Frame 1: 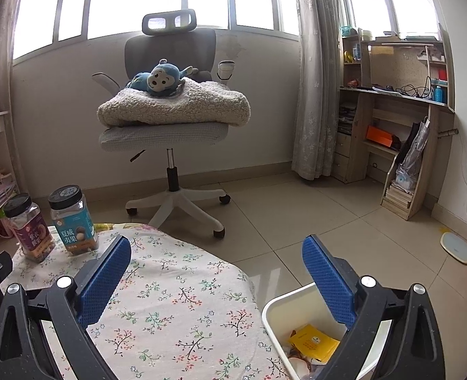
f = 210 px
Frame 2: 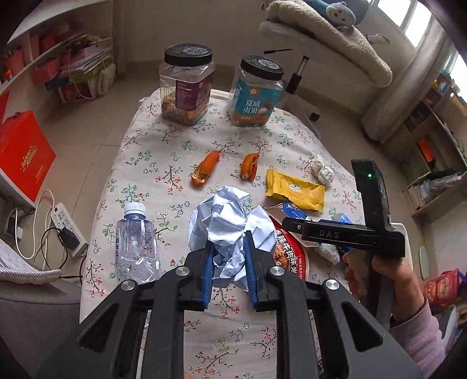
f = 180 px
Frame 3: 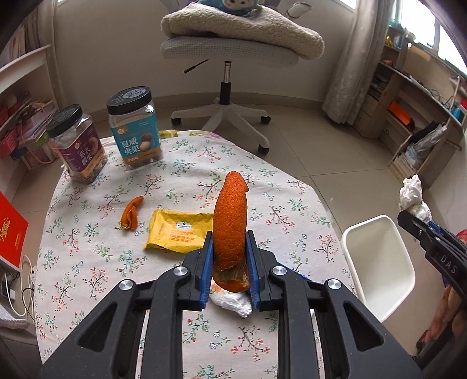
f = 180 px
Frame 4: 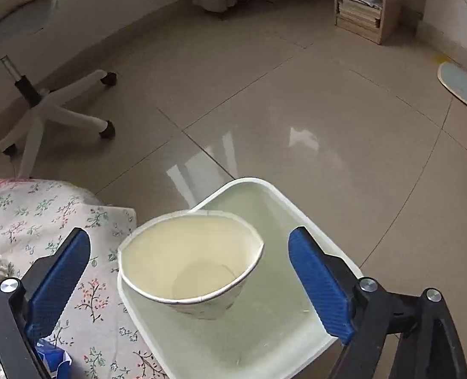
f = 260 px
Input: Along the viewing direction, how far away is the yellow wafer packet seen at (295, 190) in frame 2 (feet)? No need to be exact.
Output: 1ft
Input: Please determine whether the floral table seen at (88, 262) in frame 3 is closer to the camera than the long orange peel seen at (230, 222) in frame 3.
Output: No
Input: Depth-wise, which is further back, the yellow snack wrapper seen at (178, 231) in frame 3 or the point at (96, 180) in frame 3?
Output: The point at (96, 180) in frame 3
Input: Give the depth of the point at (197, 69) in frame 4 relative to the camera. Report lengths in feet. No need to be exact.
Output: 3ft
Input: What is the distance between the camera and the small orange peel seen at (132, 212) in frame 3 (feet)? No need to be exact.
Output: 1ft
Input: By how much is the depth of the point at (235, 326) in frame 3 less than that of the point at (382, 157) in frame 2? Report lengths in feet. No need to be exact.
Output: 3ft
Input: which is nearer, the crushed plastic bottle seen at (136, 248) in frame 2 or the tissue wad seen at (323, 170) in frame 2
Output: The crushed plastic bottle
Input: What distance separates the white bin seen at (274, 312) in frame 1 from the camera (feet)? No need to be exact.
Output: 1ft
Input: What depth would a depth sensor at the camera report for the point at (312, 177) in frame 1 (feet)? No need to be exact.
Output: 5ft
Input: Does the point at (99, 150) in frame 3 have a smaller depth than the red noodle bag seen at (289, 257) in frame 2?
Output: No
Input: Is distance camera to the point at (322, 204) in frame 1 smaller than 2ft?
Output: No
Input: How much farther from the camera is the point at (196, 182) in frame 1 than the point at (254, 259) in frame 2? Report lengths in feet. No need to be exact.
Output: 4ft
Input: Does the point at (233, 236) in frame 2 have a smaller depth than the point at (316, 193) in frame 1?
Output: Yes
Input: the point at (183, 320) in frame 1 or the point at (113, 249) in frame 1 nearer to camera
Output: The point at (113, 249) in frame 1
